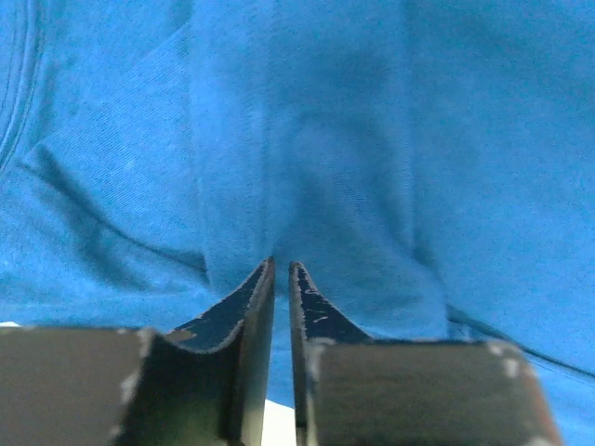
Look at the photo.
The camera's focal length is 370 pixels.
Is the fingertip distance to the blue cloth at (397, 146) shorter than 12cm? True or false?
True
